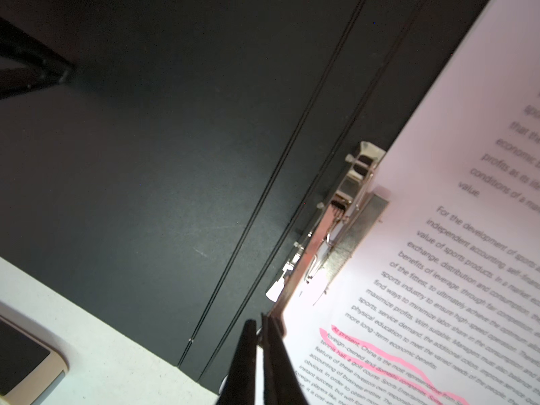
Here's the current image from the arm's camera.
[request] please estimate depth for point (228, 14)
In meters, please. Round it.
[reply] 0.10 m
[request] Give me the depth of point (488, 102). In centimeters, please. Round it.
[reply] 10 cm
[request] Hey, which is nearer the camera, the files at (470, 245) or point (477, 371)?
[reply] The files at (470, 245)
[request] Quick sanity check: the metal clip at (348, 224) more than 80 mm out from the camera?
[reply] Yes
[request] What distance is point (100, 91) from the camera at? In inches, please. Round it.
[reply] 5 in
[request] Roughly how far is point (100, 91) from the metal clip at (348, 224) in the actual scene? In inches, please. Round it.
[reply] 6 in
